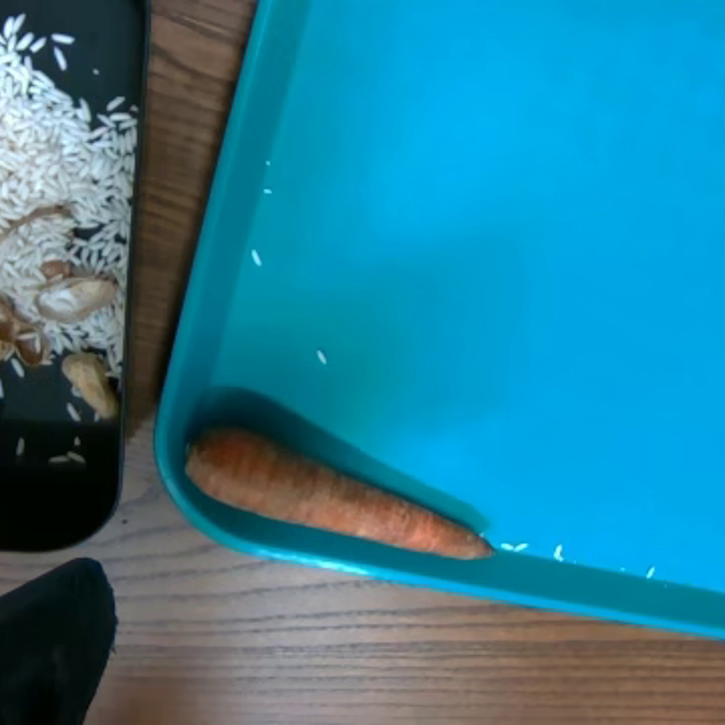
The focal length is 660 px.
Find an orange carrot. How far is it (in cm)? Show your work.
Pixel: (335, 494)
Opposite edges: (190, 446), (439, 555)
Span in pixels = √((439 - 190)² + (555 - 446)²) = 272 px
Actual span ≈ 10.6 cm
Distance from the camera = focal length · actual span / span in pixels = 660 · 10.6 / 272 = 25.7 cm
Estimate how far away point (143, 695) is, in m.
0.275
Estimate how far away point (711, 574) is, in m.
0.313
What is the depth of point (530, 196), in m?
0.244
